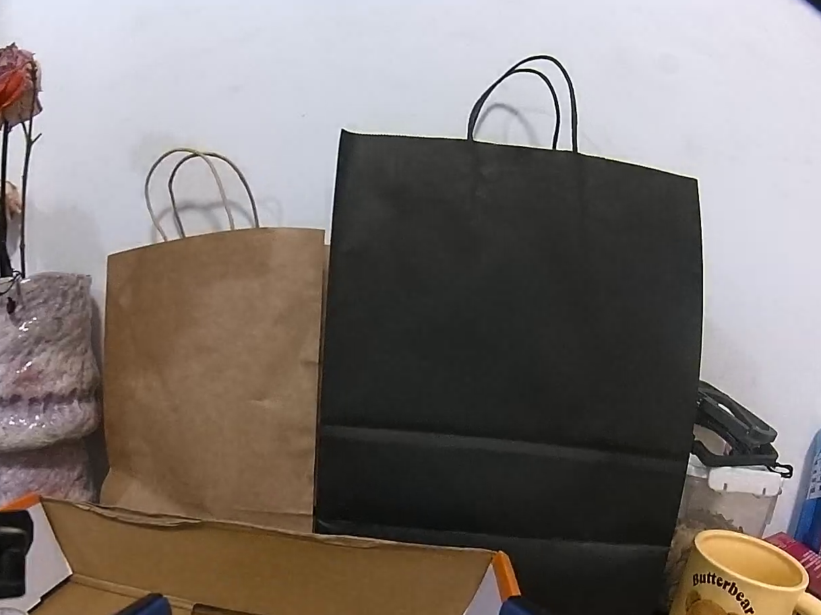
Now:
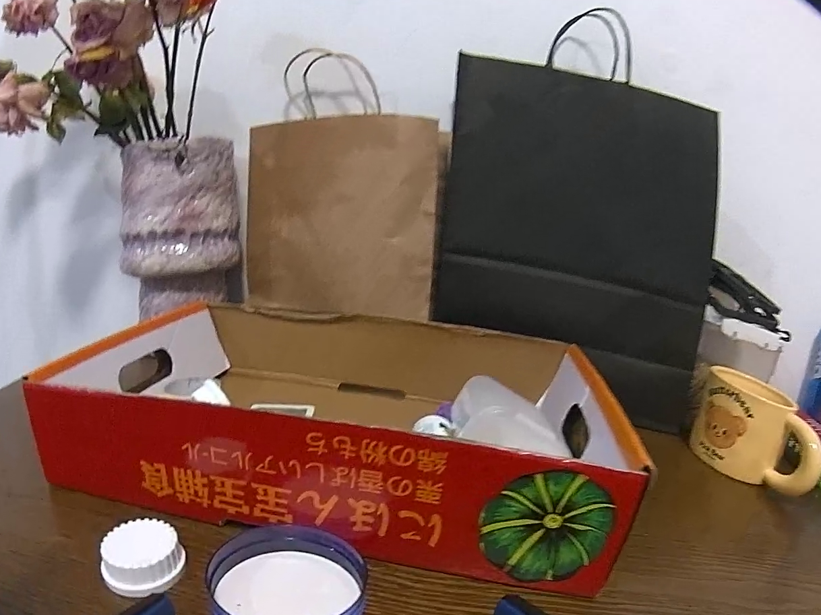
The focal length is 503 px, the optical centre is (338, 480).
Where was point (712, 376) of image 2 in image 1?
[696, 552]
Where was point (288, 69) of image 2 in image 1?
[150, 177]
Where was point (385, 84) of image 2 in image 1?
[264, 187]
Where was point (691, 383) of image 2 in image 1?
[667, 556]
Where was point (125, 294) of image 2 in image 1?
out of view
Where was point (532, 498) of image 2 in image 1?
out of view
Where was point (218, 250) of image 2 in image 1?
[64, 419]
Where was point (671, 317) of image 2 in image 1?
[642, 483]
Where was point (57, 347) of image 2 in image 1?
out of view
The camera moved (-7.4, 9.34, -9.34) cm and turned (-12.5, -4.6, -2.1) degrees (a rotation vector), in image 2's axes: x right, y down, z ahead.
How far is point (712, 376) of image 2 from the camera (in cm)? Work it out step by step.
In image 1: (696, 552)
Lens distortion: too large to triangulate
Depth ≈ 34.2 cm
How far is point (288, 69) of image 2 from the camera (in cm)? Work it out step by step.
In image 1: (150, 177)
Lens distortion: too large to triangulate
Depth ≈ 42.2 cm
